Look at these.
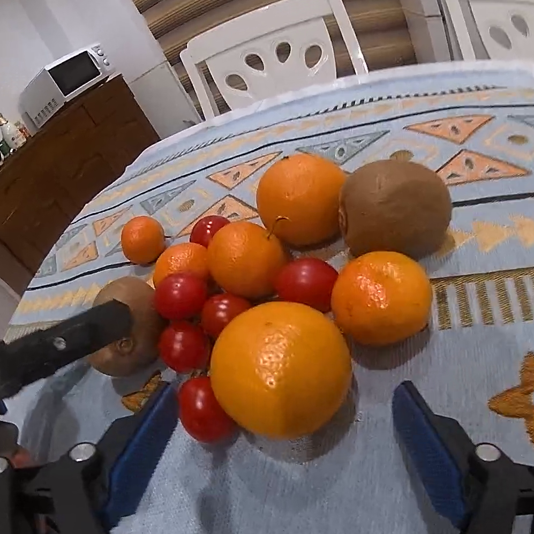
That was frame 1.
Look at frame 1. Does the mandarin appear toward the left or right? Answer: Right
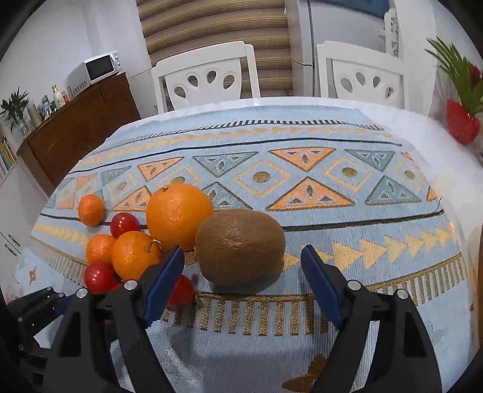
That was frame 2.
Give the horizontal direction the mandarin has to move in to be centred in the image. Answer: Right
